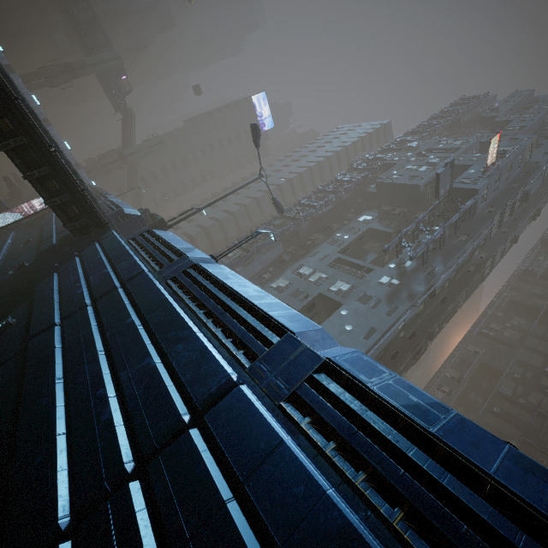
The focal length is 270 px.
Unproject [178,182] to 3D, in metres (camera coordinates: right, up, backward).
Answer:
(-25.70, 24.54, -73.75)

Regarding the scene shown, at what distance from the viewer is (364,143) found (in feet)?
220

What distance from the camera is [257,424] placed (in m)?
3.86

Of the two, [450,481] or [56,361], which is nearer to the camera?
[450,481]

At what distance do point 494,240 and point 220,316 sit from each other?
132 feet

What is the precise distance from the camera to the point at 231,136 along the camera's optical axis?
258ft

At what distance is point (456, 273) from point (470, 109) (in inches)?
1760

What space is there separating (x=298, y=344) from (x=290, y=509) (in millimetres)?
2599

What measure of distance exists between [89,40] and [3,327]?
59045mm

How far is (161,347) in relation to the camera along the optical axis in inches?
228

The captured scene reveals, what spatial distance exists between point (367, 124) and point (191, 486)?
86361 mm

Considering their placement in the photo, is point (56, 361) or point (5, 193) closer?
point (56, 361)

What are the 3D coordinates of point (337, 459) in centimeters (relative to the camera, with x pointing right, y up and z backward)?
(85, -246, -363)

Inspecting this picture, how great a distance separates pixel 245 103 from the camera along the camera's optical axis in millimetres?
78188

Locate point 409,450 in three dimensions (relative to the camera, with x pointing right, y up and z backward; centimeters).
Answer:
(173, -225, -349)

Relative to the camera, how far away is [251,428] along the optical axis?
12.6ft

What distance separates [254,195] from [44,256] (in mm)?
44936

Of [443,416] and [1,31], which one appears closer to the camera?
[443,416]

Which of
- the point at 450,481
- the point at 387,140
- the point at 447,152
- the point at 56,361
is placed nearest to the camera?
the point at 450,481

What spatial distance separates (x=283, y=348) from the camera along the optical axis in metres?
5.31

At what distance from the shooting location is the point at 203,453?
3783mm

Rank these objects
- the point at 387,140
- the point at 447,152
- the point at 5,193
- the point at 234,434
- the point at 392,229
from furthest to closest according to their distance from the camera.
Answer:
the point at 387,140, the point at 5,193, the point at 447,152, the point at 392,229, the point at 234,434

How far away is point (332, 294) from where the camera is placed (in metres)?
26.3
